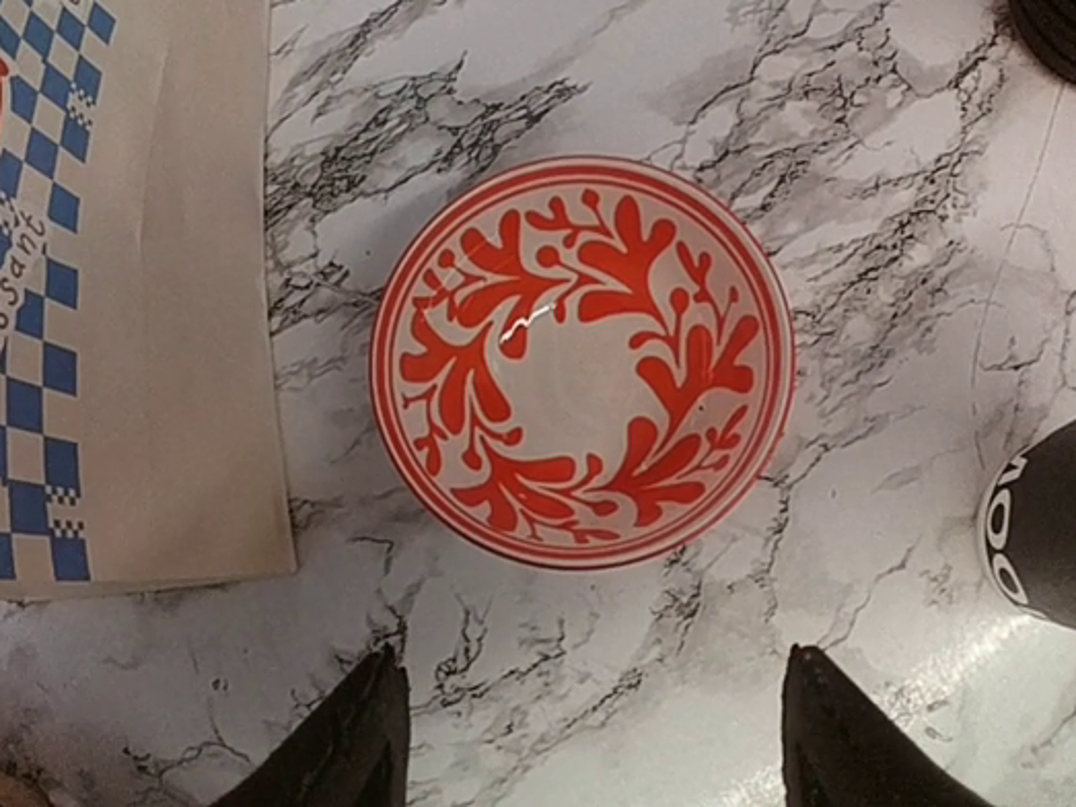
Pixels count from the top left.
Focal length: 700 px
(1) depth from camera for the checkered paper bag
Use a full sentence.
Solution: In this image, the depth of the checkered paper bag is roughly 144 mm.
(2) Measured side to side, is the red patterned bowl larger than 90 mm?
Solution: Yes
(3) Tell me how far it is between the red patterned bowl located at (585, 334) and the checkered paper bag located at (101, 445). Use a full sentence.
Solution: In the real scene, the red patterned bowl located at (585, 334) and the checkered paper bag located at (101, 445) are separated by 151 mm, point to point.
